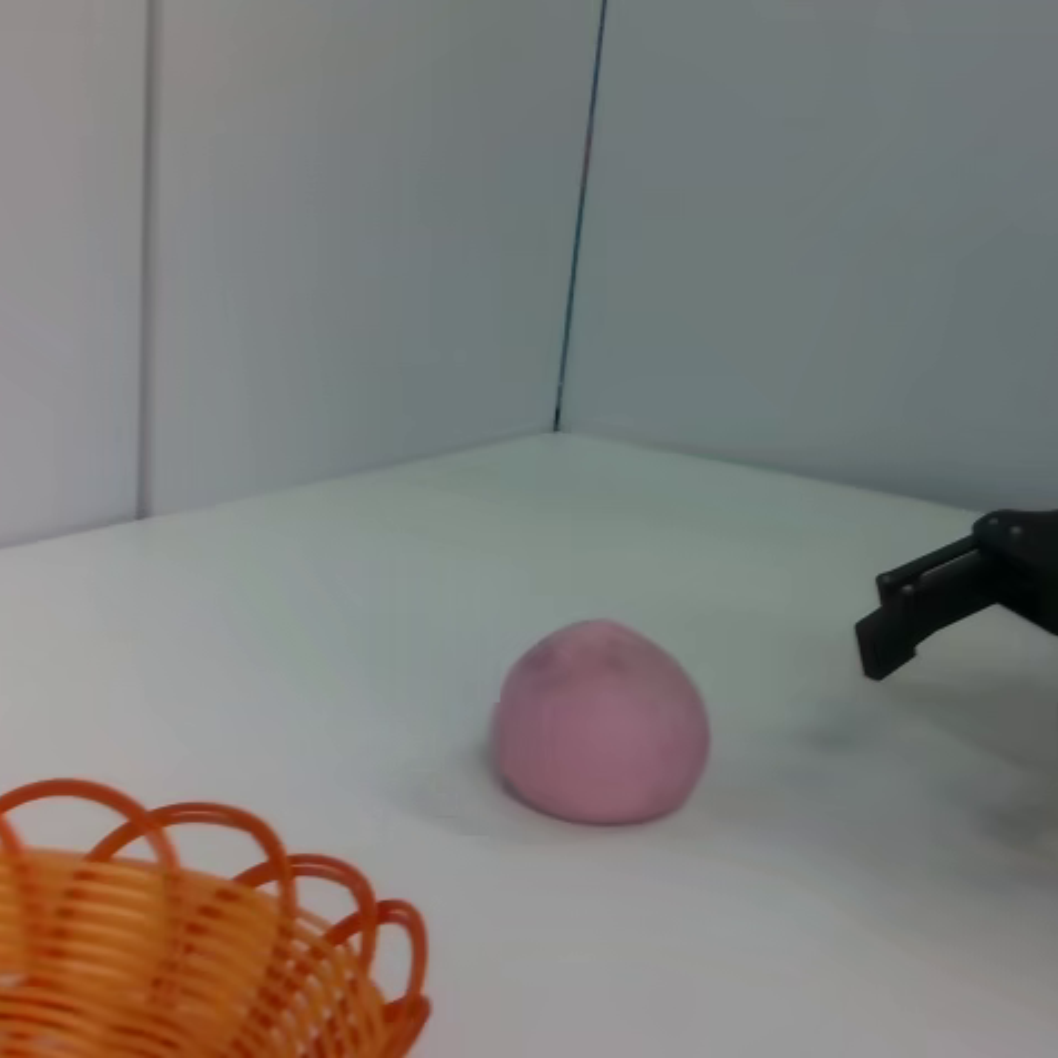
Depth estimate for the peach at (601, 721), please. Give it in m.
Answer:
0.361
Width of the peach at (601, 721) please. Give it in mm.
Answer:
60
